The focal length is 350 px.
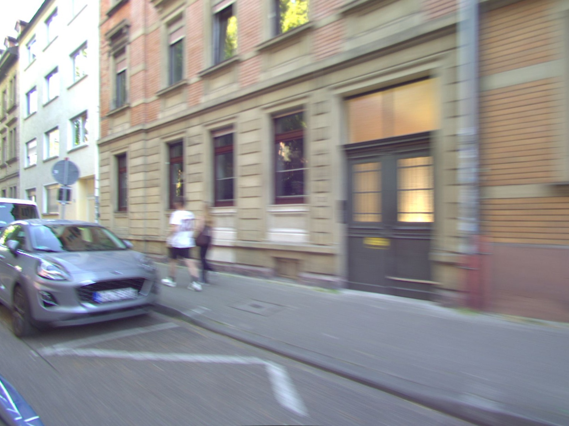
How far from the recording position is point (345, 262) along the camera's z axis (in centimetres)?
670

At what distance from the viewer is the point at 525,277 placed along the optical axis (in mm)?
4667

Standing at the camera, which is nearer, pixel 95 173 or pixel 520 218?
pixel 520 218

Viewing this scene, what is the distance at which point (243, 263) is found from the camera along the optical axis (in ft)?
27.2

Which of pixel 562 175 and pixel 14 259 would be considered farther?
pixel 14 259

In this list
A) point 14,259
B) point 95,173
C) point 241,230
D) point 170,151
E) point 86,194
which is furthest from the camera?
point 86,194

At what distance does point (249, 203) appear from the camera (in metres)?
8.18

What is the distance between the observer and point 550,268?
4.52 metres

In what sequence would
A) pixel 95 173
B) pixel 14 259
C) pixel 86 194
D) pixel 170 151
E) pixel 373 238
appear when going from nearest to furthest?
pixel 14 259, pixel 373 238, pixel 170 151, pixel 95 173, pixel 86 194

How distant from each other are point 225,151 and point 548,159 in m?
6.76

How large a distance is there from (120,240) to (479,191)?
574 cm

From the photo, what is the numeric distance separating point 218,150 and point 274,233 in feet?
9.84

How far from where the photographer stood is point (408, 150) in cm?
599

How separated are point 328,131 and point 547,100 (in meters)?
3.33

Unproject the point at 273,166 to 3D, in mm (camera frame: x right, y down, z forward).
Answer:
(-247, -1020, 7965)

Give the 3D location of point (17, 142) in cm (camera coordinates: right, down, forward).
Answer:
(-1639, -419, 2179)

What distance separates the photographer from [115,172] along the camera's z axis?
12.9 metres

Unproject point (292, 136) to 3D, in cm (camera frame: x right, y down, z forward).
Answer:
(18, -161, 762)

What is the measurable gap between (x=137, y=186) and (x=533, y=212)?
1052 cm

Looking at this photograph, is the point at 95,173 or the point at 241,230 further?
the point at 95,173

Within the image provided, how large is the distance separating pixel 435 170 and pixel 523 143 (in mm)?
1238

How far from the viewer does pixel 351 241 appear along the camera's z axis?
6.68 meters

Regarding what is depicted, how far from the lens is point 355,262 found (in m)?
6.62
